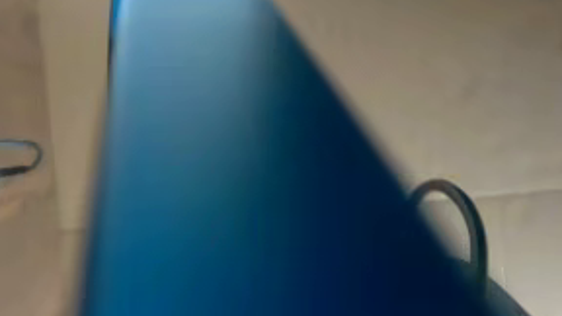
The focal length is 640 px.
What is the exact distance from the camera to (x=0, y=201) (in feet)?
2.376

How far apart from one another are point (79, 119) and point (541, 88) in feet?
2.193

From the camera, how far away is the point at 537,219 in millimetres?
976

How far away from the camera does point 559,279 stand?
0.985 m

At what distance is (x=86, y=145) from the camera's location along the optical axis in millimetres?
970

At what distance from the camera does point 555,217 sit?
976 millimetres

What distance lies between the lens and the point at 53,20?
94.9 cm

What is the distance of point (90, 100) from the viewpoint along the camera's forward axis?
96.3 centimetres

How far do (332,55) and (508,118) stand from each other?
0.255 meters

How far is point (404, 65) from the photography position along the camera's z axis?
0.950 meters

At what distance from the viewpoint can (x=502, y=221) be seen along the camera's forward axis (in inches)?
38.41

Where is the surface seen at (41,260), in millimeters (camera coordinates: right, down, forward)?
(-339, 147, 858)

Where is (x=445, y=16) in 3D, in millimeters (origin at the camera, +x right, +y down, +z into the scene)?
(223, -198, 942)

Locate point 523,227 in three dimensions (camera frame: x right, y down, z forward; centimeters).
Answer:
(33.3, 9.7, 97.7)
